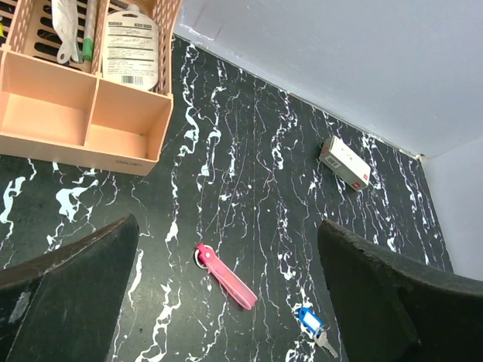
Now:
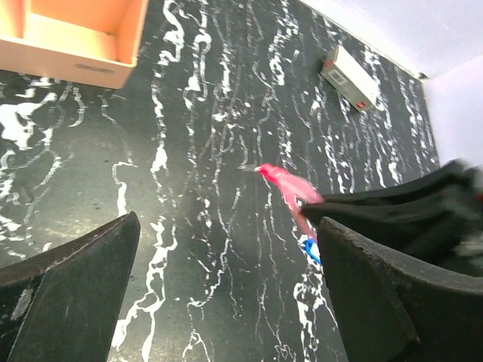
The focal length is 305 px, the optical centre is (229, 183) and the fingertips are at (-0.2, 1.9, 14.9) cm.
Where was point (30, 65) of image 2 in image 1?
[84, 161]
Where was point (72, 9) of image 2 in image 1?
[118, 121]
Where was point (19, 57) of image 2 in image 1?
[78, 157]
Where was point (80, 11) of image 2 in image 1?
[123, 122]
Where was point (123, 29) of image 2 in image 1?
[153, 132]
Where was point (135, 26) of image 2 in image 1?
[161, 134]
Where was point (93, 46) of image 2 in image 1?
[130, 145]
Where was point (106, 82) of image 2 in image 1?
[136, 171]
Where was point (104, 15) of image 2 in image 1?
[141, 122]
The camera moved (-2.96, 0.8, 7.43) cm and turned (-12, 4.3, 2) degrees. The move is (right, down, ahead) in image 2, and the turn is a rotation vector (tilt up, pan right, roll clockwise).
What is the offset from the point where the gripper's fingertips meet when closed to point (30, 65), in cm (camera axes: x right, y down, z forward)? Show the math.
Match in image 1: (84, 161)
Lens distortion: small
Corrected for the turn = (84, 161) rotated by (12, -4.3, -2) degrees = (47, 99)
Disparity in y = 99 - 65 = 34 px
Pixels from centre = 99 - 183 = -84 px
Depth = (focal length * move down - pixels from centre * move ahead) / disparity = (305 * 0.8 - (-84) * 7.43) / 34 = (244 - (-624.12)) / 34 = 868.12 / 34 = 25.5 cm
Right of the camera: about -16.9 cm
Down from the camera: about -10.0 cm
From the fingertips = (right, down, depth) - fingertips = (-16.9, -10.0, 25.5) - (-0.2, 1.9, 14.9) = (-16.7, -11.9, 10.6) cm
Is that point where the fingertips would close? no
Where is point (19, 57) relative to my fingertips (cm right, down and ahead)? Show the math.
Match in image 1: (78, 157)
Lens distortion: small
Corrected for the turn = (78, 157) rotated by (12, -4.3, -2) degrees = (39, 94)
Disparity in y = 94 - 57 = 37 px
Pixels from centre = 94 - 183 = -89 px
Depth = (focal length * move down - pixels from centre * move ahead) / disparity = (305 * 0.8 - (-89) * 7.43) / 37 = (244 - (-661.27)) / 37 = 905.27 / 37 = 24.5 cm
Right of the camera: about -17.2 cm
Down from the camera: about -10.3 cm
From the fingertips = (right, down, depth) - fingertips = (-17.2, -10.3, 24.5) - (-0.2, 1.9, 14.9) = (-17.0, -12.2, 9.6) cm
Is that point where the fingertips would close? no
